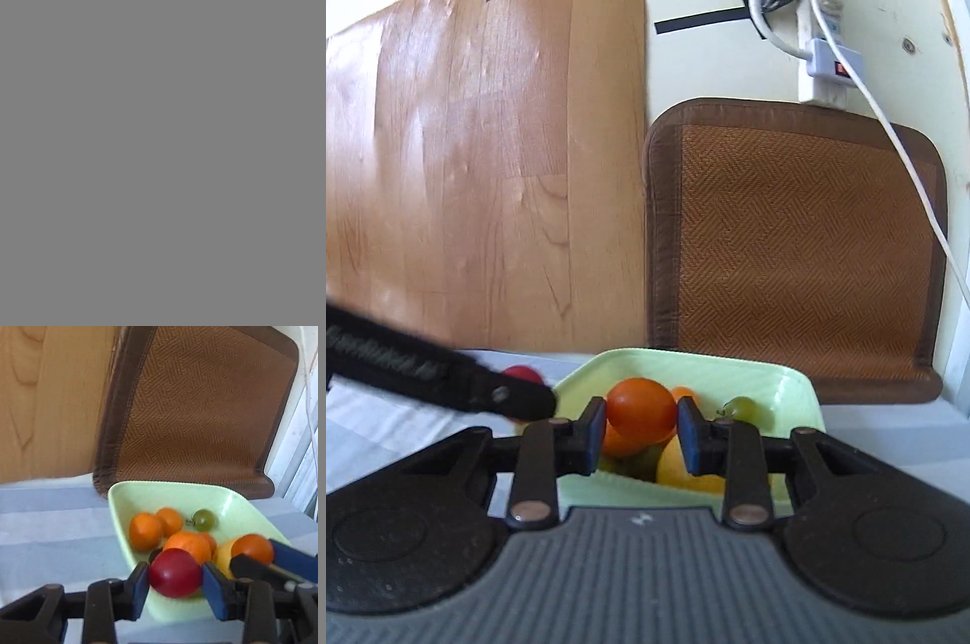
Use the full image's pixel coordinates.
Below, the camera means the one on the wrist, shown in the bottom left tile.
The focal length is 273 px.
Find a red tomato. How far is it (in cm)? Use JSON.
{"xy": [175, 573], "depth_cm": 13.9}
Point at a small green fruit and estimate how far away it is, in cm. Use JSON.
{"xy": [204, 519], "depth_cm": 32.6}
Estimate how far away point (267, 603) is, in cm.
8.3
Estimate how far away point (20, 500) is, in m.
0.304
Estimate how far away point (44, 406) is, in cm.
29.4
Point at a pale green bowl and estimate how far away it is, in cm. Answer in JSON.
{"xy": [133, 495], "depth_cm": 30.1}
